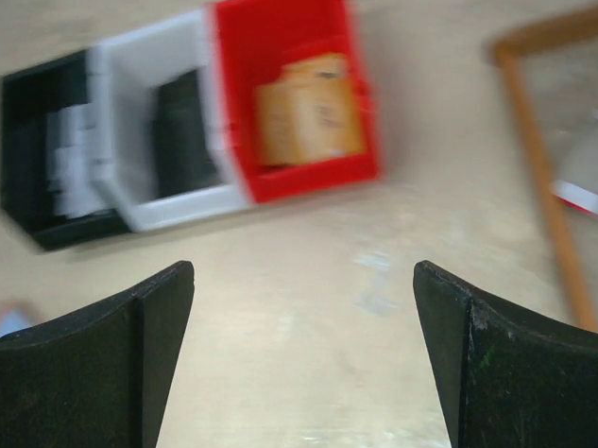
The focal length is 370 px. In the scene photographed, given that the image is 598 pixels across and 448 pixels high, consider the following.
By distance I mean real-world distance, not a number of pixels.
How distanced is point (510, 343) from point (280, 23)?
1.170 feet

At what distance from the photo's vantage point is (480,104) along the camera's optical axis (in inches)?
13.51

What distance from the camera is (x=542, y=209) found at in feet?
1.032

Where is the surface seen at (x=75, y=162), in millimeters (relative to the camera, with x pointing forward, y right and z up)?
(410, -246, 68)

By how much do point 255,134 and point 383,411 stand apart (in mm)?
280

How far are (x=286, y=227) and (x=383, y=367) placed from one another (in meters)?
0.156

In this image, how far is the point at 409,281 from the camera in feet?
1.083

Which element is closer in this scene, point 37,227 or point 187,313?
point 187,313

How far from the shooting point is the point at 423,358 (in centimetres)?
31.6

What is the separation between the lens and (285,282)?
13.99 inches

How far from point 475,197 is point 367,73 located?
0.164m

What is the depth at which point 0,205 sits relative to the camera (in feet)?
1.170

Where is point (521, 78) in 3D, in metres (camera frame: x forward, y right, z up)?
(0.339, 0.206, 0.135)

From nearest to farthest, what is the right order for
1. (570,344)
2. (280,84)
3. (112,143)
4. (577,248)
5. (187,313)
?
1. (570,344)
2. (187,313)
3. (577,248)
4. (112,143)
5. (280,84)

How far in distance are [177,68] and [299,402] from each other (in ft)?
1.172

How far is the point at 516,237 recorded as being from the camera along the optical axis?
0.316m

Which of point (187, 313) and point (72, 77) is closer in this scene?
point (187, 313)

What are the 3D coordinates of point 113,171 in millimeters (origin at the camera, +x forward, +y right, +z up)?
(336, -167, 47)

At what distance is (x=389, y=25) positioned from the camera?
38.1 centimetres

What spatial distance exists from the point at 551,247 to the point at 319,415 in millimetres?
248

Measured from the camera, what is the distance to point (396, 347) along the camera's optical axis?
323 mm

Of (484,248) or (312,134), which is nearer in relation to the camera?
(484,248)

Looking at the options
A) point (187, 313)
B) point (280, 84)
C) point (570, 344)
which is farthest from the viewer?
point (280, 84)
